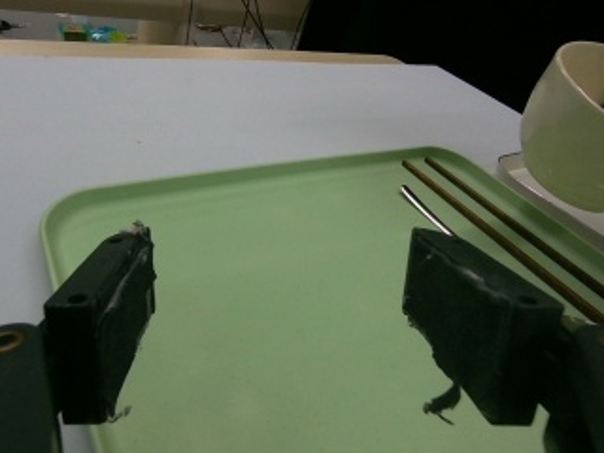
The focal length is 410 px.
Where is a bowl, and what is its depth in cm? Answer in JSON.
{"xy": [584, 121], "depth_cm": 22.8}
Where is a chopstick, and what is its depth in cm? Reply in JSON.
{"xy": [465, 212], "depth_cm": 33.2}
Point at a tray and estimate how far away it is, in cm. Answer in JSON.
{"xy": [284, 365], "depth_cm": 19.5}
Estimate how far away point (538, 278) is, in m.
0.286
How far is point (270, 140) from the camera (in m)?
0.363
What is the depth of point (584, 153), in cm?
23.5
